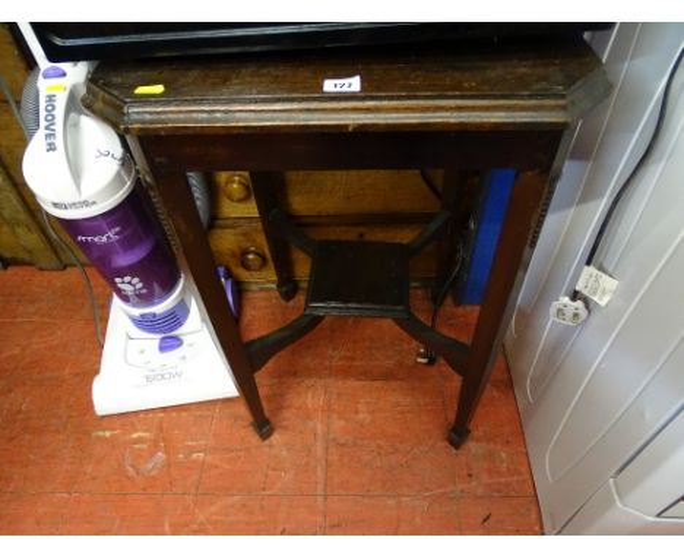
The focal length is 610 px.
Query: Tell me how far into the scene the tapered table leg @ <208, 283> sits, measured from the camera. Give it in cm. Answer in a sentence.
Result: Relative to the camera, the tapered table leg @ <208, 283> sits at a depth of 93 cm.
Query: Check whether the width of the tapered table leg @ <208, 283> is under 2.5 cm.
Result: nope
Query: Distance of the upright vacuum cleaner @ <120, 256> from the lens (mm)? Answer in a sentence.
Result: Along the camera's viewing axis, the upright vacuum cleaner @ <120, 256> is 1102 mm out.
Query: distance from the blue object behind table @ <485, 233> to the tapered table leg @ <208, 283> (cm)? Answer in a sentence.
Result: In the real scene, the blue object behind table @ <485, 233> and the tapered table leg @ <208, 283> are separated by 66 cm, point to point.
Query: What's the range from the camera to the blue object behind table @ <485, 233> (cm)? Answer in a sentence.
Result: The blue object behind table @ <485, 233> is at a depth of 132 cm.
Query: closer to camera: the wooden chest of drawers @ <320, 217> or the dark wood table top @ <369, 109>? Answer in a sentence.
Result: Comparing how far the wooden chest of drawers @ <320, 217> and the dark wood table top @ <369, 109> are from the camera, the nearer is the dark wood table top.
